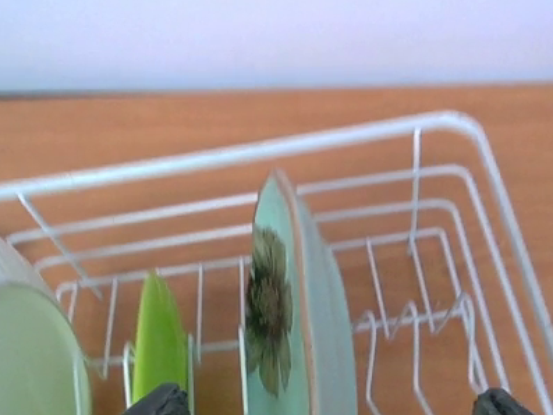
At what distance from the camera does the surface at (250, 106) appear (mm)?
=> 511mm
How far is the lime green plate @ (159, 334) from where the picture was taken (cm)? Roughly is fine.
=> 24cm
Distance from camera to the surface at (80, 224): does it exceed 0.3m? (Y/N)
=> Y
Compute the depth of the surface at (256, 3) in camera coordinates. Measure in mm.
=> 462mm
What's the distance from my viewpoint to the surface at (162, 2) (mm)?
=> 478mm
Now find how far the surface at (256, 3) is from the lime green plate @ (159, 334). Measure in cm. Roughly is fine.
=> 32cm
